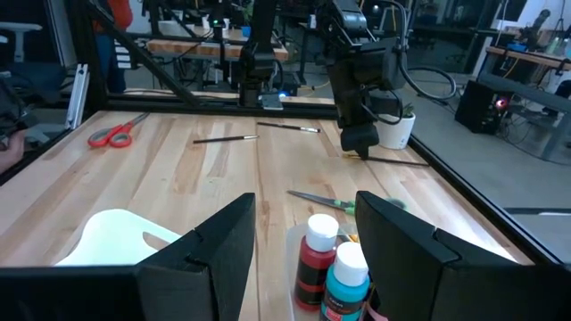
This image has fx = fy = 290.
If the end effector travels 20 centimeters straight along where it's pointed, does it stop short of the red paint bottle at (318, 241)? no
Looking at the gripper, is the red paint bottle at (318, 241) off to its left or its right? That's right.
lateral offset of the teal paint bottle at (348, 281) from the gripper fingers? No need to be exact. Approximately 4 centimeters to the right.
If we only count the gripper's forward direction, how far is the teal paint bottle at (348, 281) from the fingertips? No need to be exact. Approx. 8 centimeters.
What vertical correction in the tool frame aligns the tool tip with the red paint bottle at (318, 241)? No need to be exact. Move the gripper 9 centimeters down.
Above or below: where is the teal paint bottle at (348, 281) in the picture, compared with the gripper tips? In the picture, the teal paint bottle at (348, 281) is below the gripper tips.
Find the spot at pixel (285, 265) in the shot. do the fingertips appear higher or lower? The fingertips are higher in the shot.
